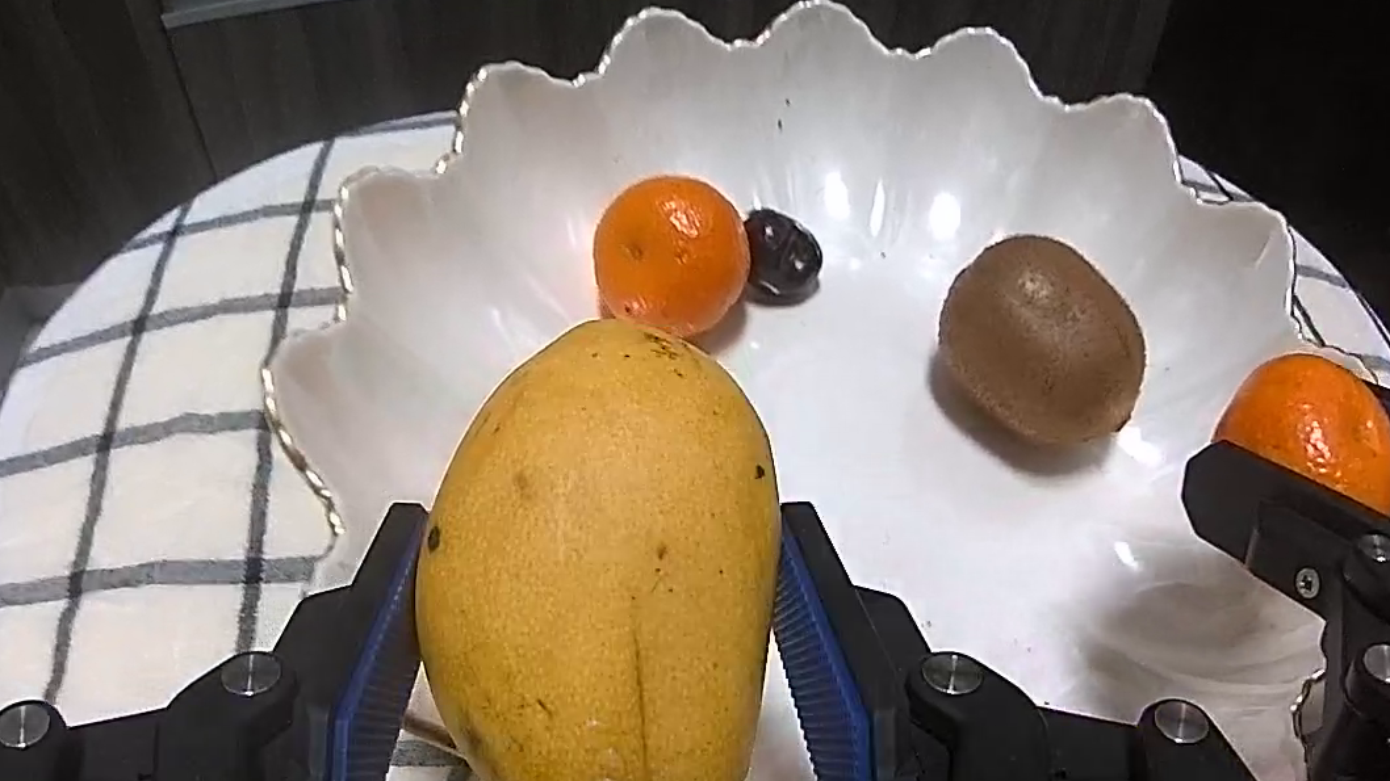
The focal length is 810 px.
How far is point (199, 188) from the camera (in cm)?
80.2
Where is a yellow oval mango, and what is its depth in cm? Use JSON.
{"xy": [598, 595], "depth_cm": 9.1}
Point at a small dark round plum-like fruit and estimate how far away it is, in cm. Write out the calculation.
Pixel: (779, 251)
Edge pixels: (783, 214), (787, 305)
Size in pixels = √((787 - 783)² + (305 - 214)²) = 91 px
True size ≈ 2.9 cm
Depth = focal length × true size / size in pixels = 810 × 2.9 / 91 = 25.8 cm
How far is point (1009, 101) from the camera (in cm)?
25.7
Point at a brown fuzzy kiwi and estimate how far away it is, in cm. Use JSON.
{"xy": [1039, 361], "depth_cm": 19.1}
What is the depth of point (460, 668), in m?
0.09
